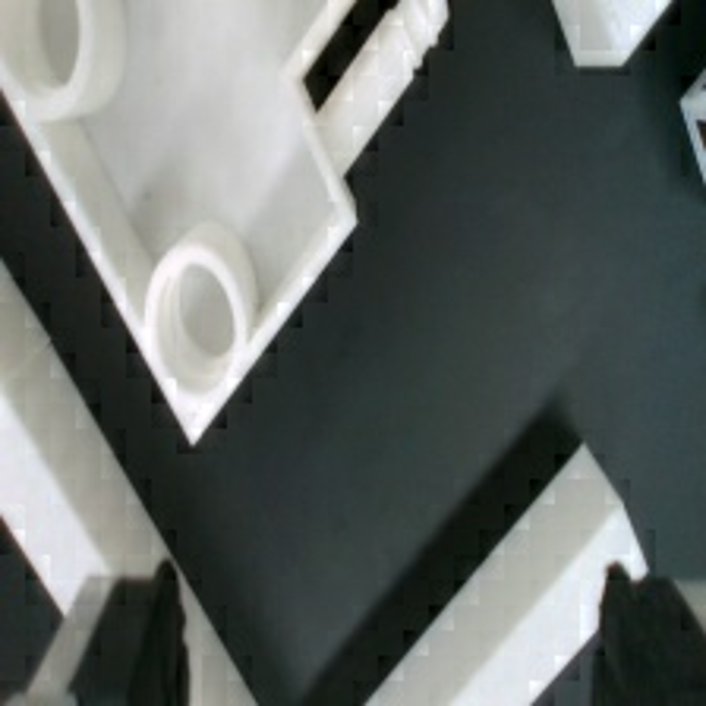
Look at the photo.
Question: Depth of the round socket @ (203, 307) from the viewer, in cm?
Answer: 18.9

Question: What's the depth of the spot at pixel (568, 672) in this frame, in cm?
Answer: 22.4

Question: How far would I have to move to get from the spot at pixel (247, 206) to the round socket @ (203, 307) in a straight line, in cm?
Answer: 2.8

Question: Please report the distance between the lens and the spot at pixel (471, 42). Use cm.
Answer: 17.8

